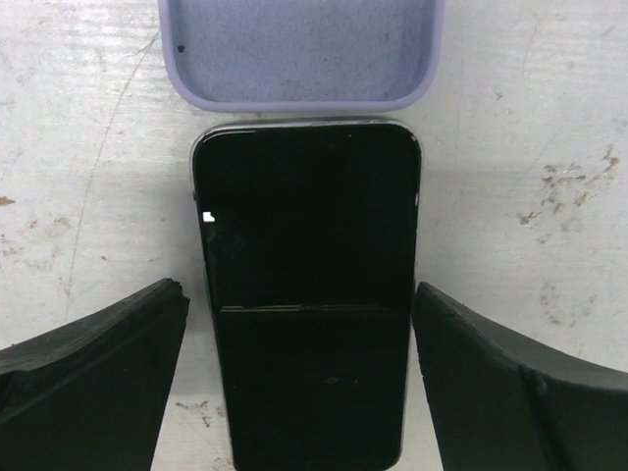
Between the black phone and the lilac phone case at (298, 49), the end effector is closest to the black phone.
